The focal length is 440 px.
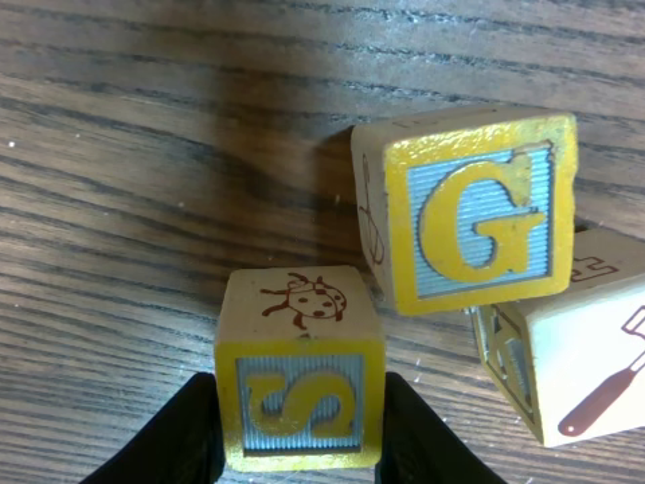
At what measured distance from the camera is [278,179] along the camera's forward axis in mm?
96

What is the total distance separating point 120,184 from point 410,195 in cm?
6.3

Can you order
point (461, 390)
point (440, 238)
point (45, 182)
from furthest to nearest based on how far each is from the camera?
point (461, 390) → point (45, 182) → point (440, 238)

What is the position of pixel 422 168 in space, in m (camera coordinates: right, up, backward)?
(0.015, 0.011, -0.067)

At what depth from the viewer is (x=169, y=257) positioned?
99 millimetres

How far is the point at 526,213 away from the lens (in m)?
0.071

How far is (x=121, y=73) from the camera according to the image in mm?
86

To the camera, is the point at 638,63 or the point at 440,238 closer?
the point at 440,238

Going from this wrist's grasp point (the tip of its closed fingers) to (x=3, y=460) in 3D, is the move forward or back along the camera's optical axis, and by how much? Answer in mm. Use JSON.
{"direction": "forward", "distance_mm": 19}

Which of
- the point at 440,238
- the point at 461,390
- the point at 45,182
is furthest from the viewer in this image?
the point at 461,390

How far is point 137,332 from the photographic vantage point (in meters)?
0.105

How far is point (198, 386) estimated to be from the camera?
82 mm

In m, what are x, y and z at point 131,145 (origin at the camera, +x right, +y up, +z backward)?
(-0.041, 0.021, -0.091)

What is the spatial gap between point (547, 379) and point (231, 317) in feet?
0.194

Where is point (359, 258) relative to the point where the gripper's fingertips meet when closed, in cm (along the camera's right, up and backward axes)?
(1.7, 3.0, -0.9)

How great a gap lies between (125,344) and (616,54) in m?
0.128

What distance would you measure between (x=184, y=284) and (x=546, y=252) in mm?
75

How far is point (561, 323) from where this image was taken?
7.9cm

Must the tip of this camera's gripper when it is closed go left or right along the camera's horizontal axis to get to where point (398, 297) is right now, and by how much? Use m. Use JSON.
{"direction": "right", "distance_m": 0.021}

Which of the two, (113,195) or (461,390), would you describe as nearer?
(113,195)

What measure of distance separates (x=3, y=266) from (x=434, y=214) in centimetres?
9.7

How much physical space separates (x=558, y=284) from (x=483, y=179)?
23 millimetres

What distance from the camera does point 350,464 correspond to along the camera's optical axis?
84 millimetres

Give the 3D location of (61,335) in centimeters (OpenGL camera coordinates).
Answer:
(-6.5, -2.3, -10.3)

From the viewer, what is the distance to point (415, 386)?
0.386 feet

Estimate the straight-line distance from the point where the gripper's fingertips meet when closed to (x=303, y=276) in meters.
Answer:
0.027

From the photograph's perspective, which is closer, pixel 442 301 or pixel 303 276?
pixel 442 301
